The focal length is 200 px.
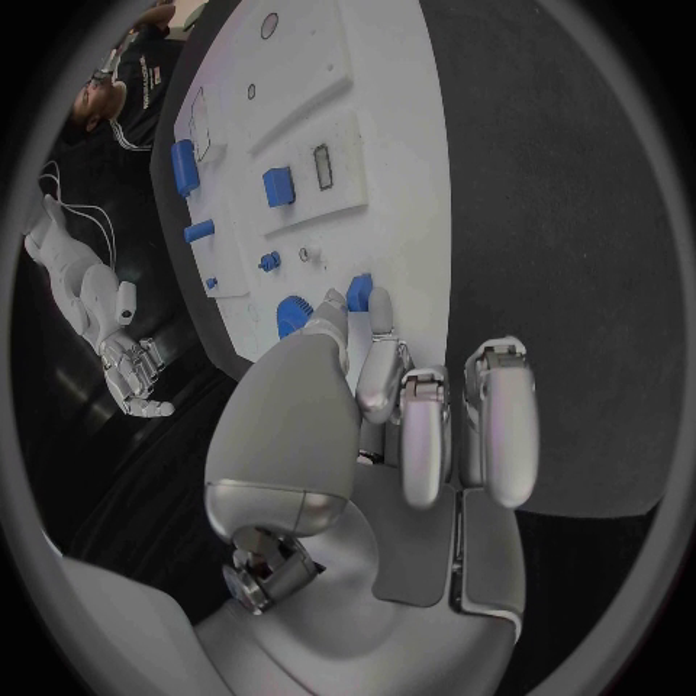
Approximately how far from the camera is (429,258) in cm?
10.9

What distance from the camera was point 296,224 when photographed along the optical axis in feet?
0.488

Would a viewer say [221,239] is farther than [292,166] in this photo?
Yes

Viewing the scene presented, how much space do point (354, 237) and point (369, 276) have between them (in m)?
0.024

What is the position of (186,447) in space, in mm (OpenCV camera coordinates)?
(-924, 441, 832)

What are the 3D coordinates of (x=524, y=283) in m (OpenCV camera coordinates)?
(0.100, -0.030, 0.086)

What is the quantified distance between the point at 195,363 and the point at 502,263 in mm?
1402

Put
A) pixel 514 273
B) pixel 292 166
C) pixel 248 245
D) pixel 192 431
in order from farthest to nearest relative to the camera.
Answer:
pixel 192 431 > pixel 248 245 > pixel 292 166 > pixel 514 273

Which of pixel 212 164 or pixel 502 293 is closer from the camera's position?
pixel 502 293

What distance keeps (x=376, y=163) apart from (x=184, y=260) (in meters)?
0.461

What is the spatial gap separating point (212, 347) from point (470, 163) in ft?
1.876

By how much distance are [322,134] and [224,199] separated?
0.504ft

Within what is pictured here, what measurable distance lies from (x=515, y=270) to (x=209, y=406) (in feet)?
4.489

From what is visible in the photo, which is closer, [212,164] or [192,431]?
[212,164]

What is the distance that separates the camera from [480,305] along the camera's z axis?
0.347 feet

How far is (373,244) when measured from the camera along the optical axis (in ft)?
0.408

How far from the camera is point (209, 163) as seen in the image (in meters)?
0.166

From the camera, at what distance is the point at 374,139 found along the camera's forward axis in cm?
9.0

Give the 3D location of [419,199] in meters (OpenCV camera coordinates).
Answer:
(0.039, -0.068, 0.096)

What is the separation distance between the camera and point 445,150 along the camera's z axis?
0.076 metres

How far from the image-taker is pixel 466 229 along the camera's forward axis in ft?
0.299

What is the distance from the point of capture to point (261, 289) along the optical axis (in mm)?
214

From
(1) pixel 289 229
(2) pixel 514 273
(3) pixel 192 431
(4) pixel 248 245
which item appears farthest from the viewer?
(3) pixel 192 431
